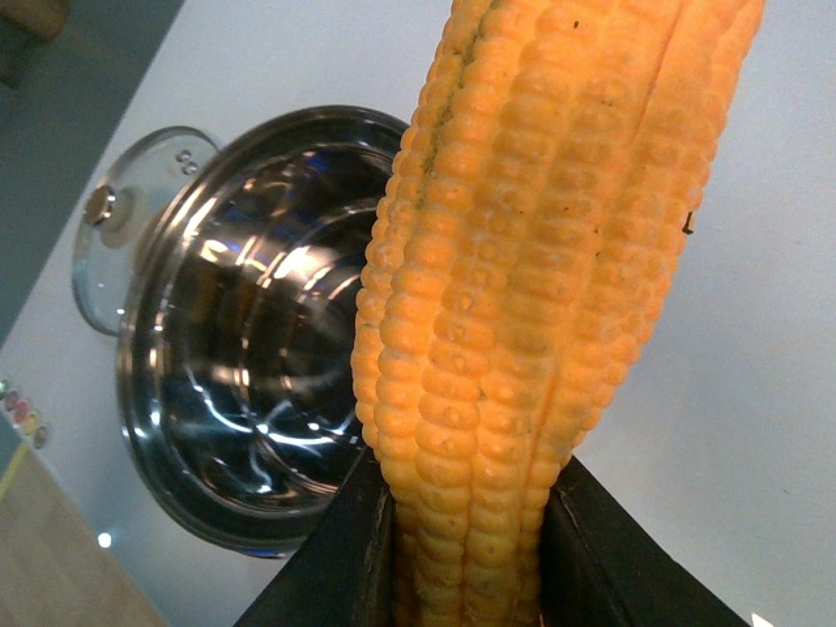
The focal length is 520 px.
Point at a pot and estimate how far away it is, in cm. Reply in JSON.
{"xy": [250, 353], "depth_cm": 38.5}
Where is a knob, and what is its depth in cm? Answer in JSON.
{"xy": [99, 204], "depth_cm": 52.5}
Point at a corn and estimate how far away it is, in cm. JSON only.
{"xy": [521, 286], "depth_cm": 6.9}
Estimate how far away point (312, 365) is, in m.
0.390
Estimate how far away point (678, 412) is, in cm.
30.0
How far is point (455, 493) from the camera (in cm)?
7.3
